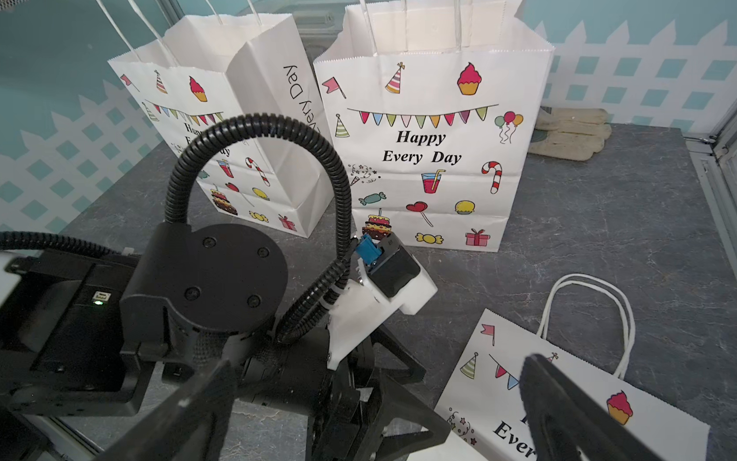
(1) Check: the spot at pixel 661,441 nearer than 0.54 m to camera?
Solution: Yes
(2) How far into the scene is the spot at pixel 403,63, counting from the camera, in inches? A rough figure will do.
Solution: 10 in.
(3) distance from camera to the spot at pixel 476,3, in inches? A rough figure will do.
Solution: It's roughly 13 in from the lens.
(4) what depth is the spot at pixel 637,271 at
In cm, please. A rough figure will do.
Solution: It's about 38 cm away.
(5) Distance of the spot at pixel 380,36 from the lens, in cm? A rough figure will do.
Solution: I'd say 37 cm.
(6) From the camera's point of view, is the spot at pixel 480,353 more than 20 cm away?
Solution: Yes
